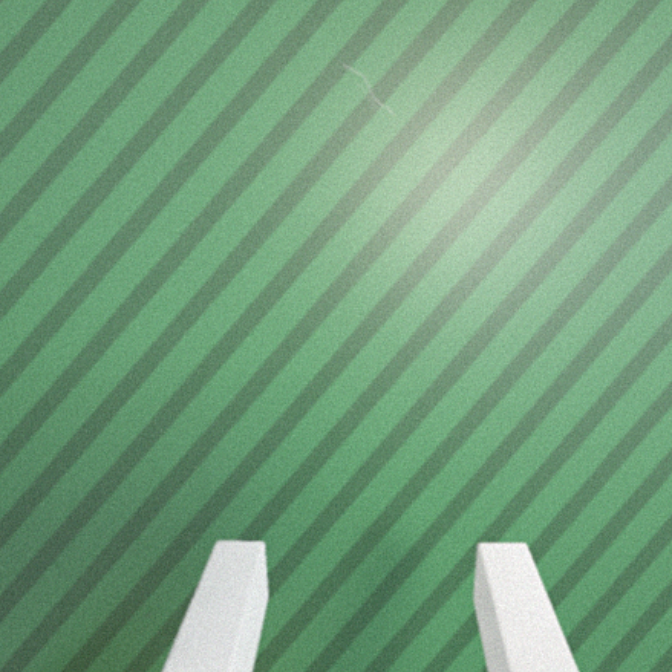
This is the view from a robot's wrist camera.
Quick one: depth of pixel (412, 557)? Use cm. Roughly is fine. Somewhere near 15 cm.
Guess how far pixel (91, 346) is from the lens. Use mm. The depth is 144 mm.
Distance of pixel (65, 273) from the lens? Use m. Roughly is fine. Its depth is about 0.14 m.
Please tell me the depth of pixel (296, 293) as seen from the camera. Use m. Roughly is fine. 0.14 m.
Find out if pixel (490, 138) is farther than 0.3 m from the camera no
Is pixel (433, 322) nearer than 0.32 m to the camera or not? yes
